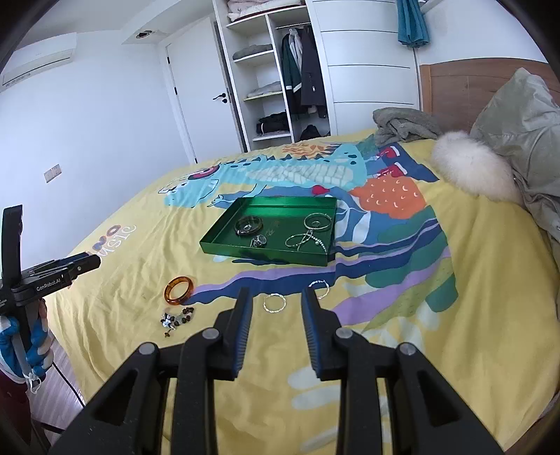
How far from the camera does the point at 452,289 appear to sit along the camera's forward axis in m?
0.227

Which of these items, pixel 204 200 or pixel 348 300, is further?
pixel 204 200

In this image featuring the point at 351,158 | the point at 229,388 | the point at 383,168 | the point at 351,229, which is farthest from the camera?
the point at 351,158

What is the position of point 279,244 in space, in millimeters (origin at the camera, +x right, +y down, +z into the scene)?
(4, 20, 489)

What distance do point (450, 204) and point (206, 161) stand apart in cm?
142.2

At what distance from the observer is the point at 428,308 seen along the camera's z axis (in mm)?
235

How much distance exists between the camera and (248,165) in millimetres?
1012

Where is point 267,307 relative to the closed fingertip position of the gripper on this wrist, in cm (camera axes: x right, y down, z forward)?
(-1.9, 8.9, 23.5)

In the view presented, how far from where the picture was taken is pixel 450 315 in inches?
8.00

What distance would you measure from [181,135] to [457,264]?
2.948m

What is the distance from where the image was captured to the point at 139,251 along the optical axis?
0.590m

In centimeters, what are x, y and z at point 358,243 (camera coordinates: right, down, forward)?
(16.9, 1.6, 42.4)

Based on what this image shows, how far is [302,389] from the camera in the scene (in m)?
0.234

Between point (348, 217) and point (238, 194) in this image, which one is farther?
point (238, 194)

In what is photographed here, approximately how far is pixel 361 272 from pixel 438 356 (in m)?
0.207

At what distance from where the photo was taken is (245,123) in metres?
1.631

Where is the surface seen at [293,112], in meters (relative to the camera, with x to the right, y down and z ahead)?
(0.135, -1.009, 1.550)

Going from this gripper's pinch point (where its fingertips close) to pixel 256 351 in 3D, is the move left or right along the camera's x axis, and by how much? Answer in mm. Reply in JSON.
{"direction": "left", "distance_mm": 33}

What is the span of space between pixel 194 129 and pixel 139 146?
73.6 cm

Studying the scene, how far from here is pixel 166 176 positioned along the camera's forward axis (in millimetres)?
1340

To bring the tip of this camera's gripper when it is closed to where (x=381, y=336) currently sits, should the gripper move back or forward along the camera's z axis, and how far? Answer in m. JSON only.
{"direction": "forward", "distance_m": 0.128}

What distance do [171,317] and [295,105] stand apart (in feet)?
5.593

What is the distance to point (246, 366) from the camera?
276 millimetres

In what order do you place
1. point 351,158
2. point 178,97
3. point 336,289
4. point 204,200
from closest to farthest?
point 336,289 < point 204,200 < point 351,158 < point 178,97

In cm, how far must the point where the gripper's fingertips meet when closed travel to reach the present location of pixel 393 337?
22.9

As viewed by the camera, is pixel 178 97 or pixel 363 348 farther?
pixel 178 97

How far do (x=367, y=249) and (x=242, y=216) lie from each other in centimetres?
36.7
